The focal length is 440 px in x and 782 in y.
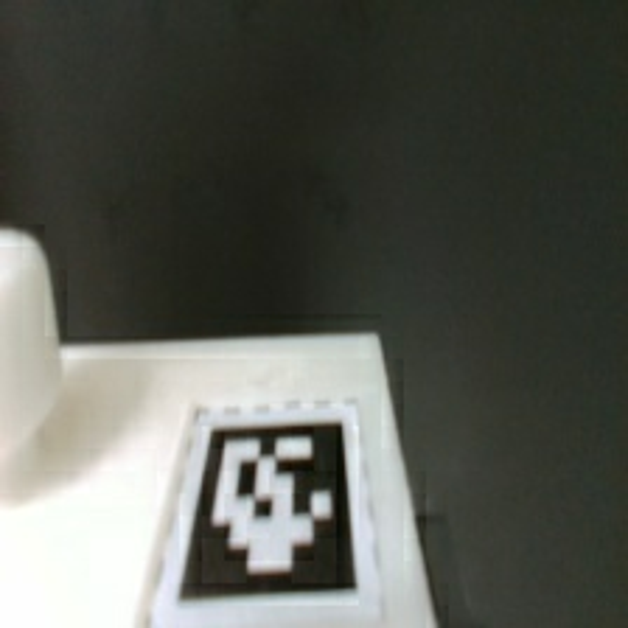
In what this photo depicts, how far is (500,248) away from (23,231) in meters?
0.14

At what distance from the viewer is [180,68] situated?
0.406 feet

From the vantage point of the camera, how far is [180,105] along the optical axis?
12.6 cm

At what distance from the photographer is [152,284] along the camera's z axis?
0.444ft

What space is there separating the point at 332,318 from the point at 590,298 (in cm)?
8.2

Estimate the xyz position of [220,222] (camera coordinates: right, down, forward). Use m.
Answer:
(-0.029, -0.015, 0.132)

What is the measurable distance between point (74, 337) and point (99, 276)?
1.5 cm

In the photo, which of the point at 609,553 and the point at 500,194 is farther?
the point at 609,553

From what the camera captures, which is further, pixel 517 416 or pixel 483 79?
pixel 517 416

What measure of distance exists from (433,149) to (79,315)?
11.1 centimetres

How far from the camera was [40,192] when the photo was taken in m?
0.13

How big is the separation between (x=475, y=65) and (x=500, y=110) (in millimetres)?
11

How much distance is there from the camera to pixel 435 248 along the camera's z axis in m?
0.14

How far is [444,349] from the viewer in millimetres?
143

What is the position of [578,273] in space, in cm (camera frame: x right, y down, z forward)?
(8.1, -0.6, 13.9)

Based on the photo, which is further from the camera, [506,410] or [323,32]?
[506,410]

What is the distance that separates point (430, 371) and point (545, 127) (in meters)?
0.05

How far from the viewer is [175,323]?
138 millimetres

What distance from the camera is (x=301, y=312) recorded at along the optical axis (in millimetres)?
139

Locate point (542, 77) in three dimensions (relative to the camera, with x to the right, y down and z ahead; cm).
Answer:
(6.4, -3.7, 12.7)

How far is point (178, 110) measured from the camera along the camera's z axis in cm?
12.6
